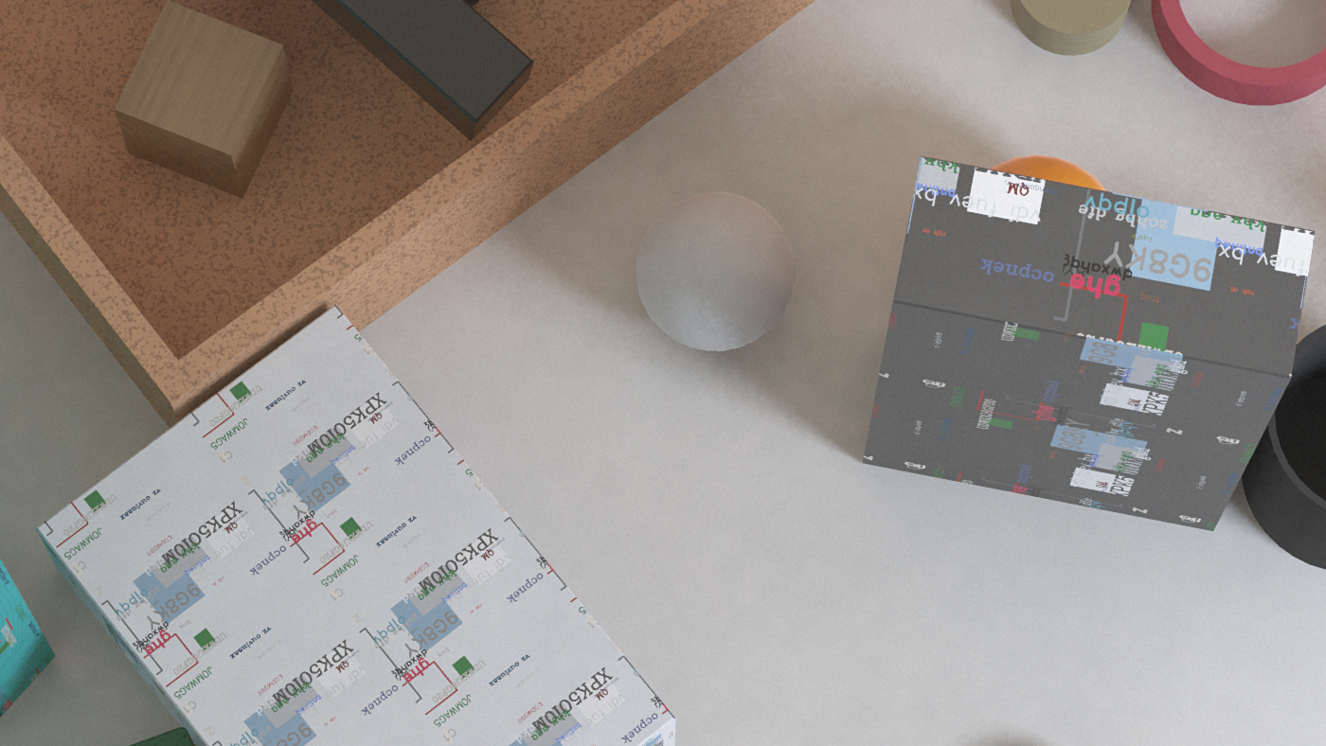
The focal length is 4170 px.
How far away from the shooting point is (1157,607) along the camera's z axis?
173.7 cm

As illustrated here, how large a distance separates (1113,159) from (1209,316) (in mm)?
260

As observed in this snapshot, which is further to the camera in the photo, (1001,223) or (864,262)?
(864,262)

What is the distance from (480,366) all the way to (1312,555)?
0.36 meters

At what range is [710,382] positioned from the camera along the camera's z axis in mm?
1765

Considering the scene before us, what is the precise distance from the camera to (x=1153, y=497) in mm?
1717

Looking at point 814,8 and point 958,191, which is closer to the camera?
point 958,191

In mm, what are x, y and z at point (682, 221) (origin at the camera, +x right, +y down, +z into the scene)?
(8, -63, 1722)

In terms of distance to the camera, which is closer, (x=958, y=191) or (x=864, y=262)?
(x=958, y=191)

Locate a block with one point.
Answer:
[205, 98]

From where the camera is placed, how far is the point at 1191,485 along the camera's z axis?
1690 mm

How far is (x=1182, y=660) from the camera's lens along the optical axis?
173.1cm

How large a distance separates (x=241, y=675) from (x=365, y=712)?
5.1cm

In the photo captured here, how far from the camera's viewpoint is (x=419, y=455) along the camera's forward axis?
1685 mm

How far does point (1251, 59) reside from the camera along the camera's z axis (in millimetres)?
1810

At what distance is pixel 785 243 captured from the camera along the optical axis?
173.3cm

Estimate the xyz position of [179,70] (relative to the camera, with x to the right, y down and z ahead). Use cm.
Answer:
(-20.2, -12.7, 174.5)

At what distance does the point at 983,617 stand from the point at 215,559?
32.1 centimetres
